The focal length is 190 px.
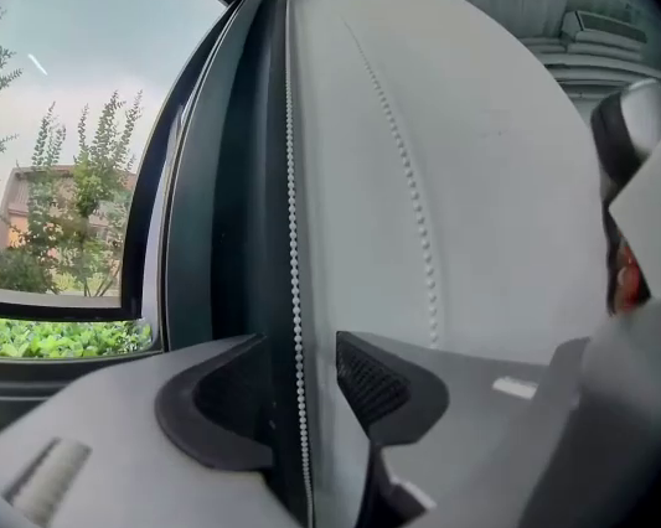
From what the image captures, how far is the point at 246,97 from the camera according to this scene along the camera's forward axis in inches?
4.04

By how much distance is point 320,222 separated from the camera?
0.368 ft

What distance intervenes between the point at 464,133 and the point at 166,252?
0.581ft

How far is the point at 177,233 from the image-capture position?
85 mm

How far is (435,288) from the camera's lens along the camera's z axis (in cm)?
9.0

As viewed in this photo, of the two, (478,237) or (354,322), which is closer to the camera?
(478,237)

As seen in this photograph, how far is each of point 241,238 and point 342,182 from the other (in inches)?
2.77

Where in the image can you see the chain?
[295, 301]

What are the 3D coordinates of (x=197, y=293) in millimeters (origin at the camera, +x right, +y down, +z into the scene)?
(-77, 19, 94)

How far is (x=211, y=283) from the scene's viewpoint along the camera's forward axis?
0.101 meters

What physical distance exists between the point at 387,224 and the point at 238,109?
0.451ft

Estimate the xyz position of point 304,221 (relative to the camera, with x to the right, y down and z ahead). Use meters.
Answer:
(-0.016, -0.027, 0.116)

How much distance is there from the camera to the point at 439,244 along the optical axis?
89mm

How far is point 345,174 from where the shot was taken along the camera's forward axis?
10.7cm

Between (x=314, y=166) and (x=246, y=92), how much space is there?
90 millimetres

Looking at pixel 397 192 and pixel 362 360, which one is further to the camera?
pixel 397 192

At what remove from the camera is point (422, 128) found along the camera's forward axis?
0.088 m
